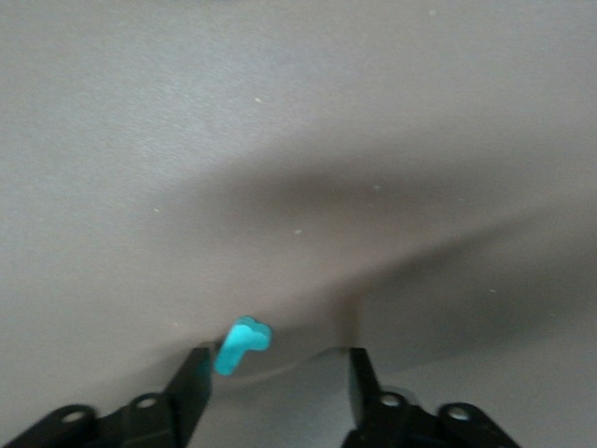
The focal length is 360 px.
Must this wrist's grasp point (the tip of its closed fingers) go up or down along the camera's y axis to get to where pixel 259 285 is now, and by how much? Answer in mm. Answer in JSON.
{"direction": "up", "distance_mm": 38}

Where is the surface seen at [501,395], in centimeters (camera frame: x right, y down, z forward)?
(9.4, 7.9, 16.9)

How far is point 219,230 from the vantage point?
14.8cm

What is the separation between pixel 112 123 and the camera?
0.14m

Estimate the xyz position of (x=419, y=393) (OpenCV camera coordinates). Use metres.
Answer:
(0.055, 0.077, 0.167)

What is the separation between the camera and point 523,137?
5.69 inches

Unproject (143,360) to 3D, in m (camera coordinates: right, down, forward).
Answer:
(-0.070, 0.059, 0.159)

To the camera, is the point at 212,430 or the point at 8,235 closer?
the point at 8,235

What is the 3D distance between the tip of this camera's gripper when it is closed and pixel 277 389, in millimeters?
12

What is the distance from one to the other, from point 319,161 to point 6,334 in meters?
0.15

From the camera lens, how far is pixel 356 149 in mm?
144

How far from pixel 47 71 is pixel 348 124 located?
115 mm

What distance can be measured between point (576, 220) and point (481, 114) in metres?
0.06

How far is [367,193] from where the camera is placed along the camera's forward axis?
0.15 m

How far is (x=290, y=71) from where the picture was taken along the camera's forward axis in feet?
0.45

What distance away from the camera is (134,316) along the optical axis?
15.5 cm

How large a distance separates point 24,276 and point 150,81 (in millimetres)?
97

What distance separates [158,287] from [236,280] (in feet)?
0.11

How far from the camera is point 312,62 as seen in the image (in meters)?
0.14

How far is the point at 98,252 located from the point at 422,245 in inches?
5.32

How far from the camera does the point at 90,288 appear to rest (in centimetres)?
15.2

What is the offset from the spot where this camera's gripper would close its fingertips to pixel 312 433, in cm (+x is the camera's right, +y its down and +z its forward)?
(1.6, 3.5, 0.5)

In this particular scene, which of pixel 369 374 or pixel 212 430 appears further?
pixel 212 430

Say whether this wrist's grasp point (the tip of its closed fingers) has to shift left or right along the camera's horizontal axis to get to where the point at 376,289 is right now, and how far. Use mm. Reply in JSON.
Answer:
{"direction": "right", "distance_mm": 43}

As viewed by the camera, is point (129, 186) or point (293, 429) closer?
point (129, 186)
